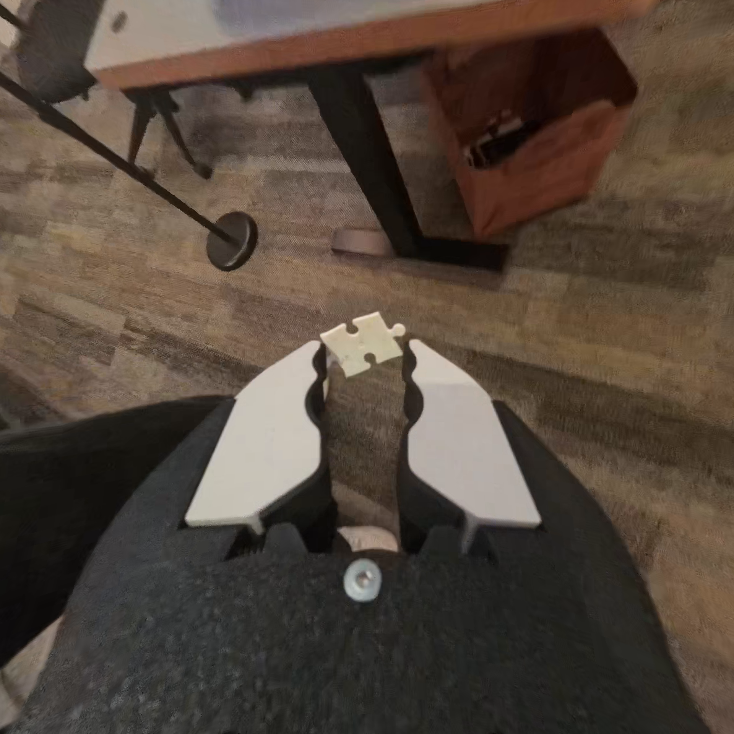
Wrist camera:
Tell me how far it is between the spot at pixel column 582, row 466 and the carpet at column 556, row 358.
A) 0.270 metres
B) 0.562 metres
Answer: A)
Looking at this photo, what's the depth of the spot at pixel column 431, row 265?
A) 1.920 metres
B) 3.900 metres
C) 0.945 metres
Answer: C)
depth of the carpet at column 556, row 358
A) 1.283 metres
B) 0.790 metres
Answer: B)
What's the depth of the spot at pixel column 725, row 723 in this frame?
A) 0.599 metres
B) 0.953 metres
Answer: A)
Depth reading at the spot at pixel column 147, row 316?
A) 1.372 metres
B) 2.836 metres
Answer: A)
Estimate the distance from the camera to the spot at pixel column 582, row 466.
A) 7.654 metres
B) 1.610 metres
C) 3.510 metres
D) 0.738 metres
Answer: D)
